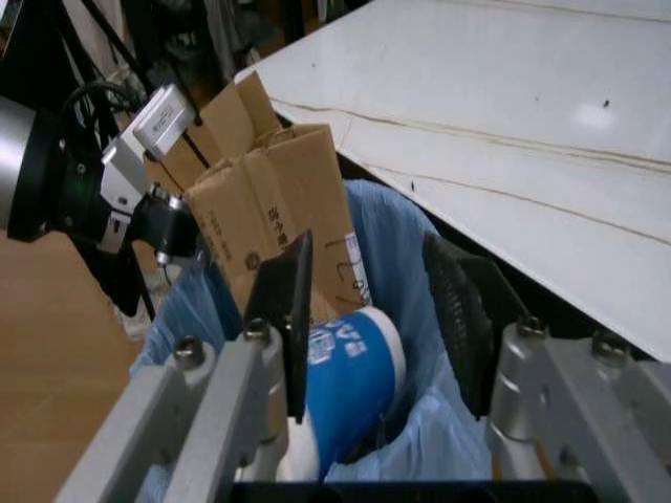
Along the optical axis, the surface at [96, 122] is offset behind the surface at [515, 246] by 66.8 cm.
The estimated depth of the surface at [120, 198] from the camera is 23.5 cm.
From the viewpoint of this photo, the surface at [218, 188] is 23.2 cm away.
